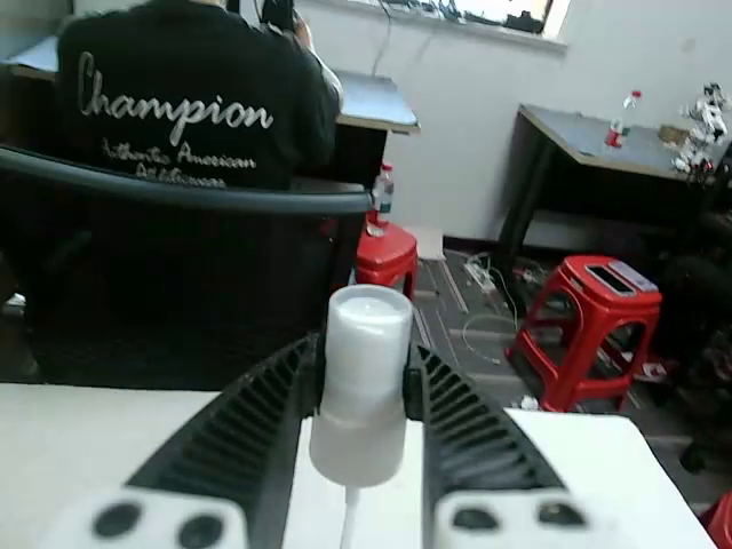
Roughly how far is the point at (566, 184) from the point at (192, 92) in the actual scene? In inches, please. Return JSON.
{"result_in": 75.5}
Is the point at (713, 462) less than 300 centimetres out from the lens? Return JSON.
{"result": true}
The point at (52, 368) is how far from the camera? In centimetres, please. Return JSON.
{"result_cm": 73.6}
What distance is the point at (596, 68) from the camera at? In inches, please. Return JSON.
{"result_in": 85.0}
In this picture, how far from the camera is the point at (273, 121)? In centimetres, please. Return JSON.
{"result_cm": 81.8}
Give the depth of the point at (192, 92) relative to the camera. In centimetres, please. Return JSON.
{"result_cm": 77.2}
